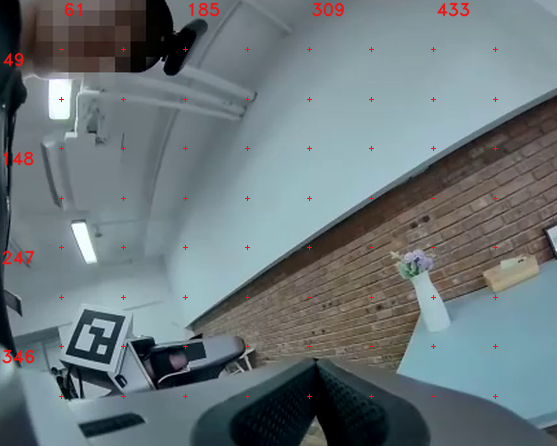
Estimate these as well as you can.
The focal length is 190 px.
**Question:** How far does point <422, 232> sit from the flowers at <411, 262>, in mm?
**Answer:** 379 millimeters

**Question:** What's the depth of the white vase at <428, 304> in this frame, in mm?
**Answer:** 554 millimeters

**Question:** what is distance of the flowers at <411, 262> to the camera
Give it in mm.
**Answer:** 599 millimeters

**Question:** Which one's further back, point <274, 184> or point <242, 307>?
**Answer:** point <242, 307>

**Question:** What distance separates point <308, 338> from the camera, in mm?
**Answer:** 1388 millimeters

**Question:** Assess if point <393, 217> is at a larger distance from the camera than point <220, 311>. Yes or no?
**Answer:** no

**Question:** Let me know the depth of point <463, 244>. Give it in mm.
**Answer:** 694 millimeters

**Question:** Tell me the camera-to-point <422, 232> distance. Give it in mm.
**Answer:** 848 millimeters

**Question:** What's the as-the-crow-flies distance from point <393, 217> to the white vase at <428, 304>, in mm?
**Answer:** 544 millimeters

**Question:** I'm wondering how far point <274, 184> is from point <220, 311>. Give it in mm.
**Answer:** 1927 millimeters

